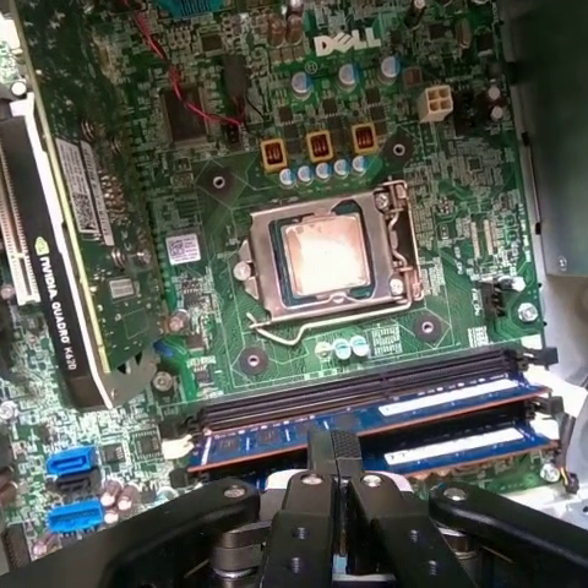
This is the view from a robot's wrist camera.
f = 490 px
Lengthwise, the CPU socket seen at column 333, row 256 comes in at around 3 in.
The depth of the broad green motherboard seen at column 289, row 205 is 8 in.
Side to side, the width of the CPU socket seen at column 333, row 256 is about 2 in.
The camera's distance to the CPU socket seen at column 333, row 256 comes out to 8 in.
